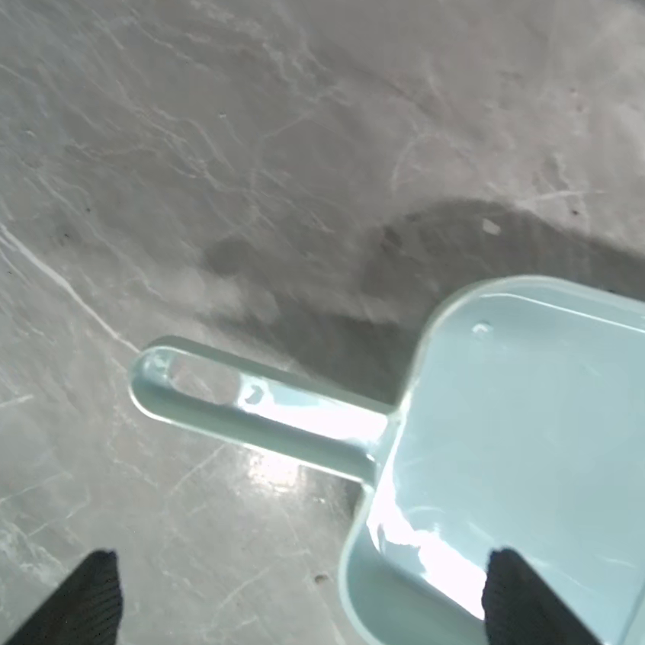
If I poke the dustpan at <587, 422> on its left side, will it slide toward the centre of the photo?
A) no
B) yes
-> A
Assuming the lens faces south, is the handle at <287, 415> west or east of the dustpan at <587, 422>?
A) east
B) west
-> A
